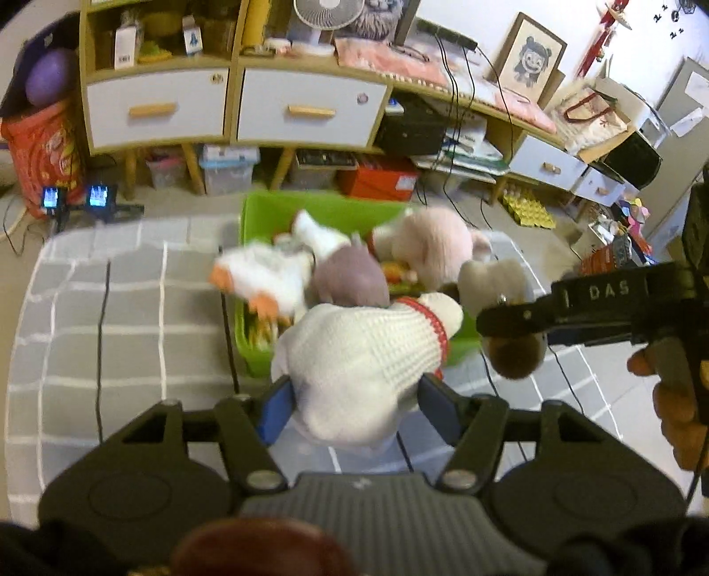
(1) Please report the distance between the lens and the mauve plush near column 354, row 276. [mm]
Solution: Looks like 265mm.
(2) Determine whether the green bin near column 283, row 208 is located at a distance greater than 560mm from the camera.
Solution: no
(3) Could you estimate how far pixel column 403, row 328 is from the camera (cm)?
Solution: Looks like 14.4cm.
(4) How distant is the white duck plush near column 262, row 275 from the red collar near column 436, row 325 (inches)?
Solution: I'd say 5.7in.
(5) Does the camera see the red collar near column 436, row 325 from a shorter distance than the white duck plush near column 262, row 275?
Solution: yes
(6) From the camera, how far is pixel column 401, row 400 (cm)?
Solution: Roughly 13.1cm from the viewpoint.
